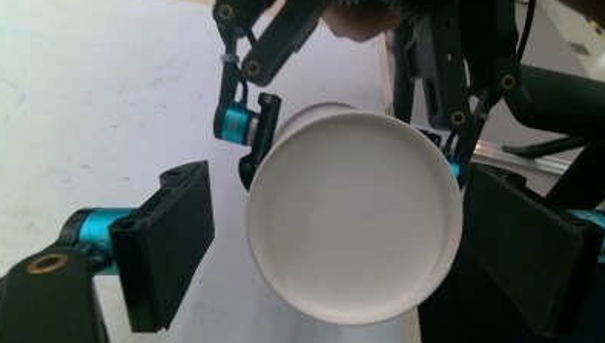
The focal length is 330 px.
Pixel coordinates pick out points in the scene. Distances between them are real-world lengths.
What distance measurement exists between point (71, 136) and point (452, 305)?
351mm

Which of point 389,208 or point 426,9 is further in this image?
point 426,9

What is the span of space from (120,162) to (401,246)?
22.7 cm

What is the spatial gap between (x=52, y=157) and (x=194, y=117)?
104 mm

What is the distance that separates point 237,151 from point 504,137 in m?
1.25

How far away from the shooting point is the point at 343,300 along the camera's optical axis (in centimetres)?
8.1

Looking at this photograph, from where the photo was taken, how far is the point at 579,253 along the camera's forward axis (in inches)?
2.48

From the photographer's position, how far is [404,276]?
0.269 feet

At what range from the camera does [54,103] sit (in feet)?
0.90

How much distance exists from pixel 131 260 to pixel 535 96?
1.085ft

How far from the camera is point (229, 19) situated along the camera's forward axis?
124 mm

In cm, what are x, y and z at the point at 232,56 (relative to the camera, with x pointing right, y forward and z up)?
(-2.7, 12.8, 4.4)

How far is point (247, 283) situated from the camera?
0.652 ft

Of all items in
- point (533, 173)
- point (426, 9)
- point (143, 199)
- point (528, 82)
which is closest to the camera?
point (426, 9)

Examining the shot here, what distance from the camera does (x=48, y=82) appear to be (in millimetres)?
289

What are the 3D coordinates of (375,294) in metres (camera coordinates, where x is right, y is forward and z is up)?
(0.018, 0.082, -0.031)

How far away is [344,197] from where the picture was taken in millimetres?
81

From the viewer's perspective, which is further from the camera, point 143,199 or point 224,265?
point 143,199

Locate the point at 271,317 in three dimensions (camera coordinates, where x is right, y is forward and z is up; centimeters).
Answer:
(-1.8, 18.8, -8.3)

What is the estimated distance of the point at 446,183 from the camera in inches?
3.02

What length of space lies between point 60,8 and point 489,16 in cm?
42.8

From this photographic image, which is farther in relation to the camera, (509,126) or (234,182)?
(509,126)

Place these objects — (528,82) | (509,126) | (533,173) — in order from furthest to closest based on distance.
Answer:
(509,126)
(533,173)
(528,82)
